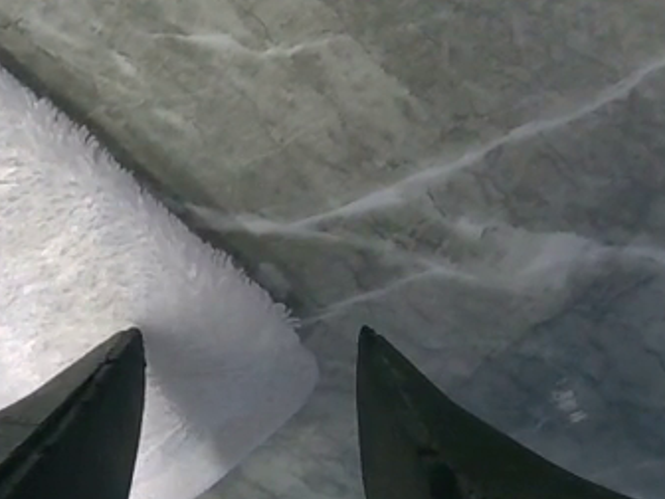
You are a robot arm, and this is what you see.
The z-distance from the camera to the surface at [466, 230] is 6.0 inches.
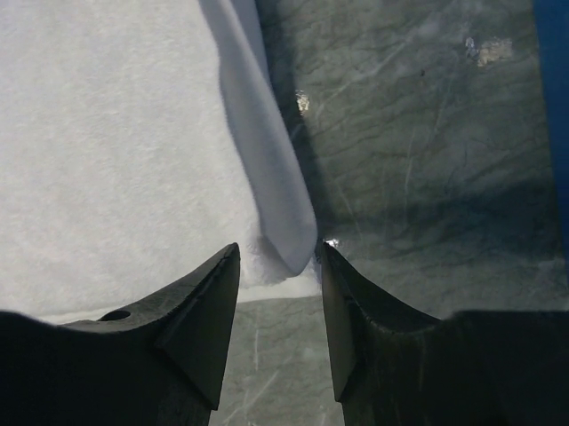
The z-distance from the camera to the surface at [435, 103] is 6.3 inches.
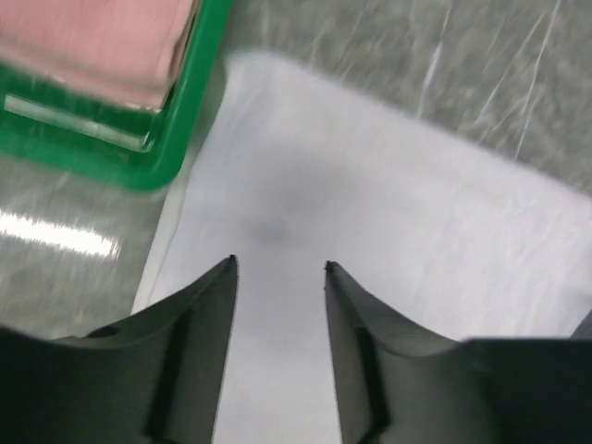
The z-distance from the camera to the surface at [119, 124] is 8.2 inches.
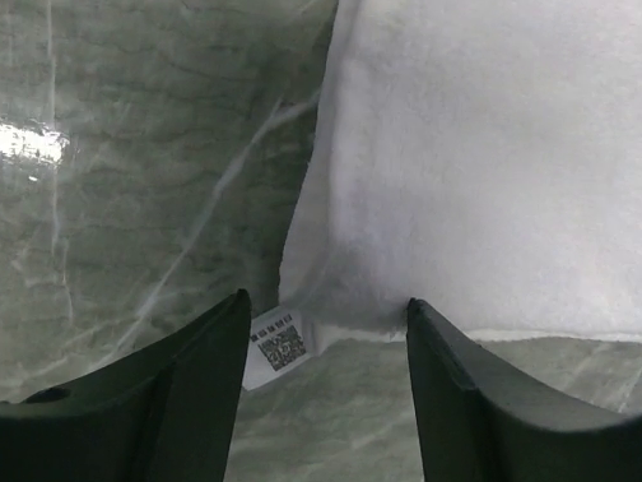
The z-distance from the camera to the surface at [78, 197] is 5.6 inches.
